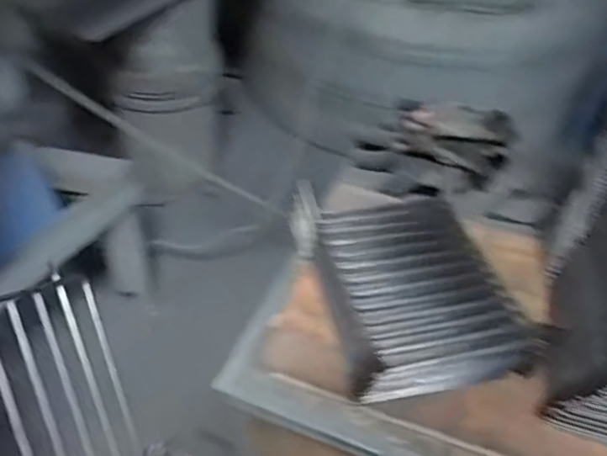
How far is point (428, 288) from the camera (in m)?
0.672
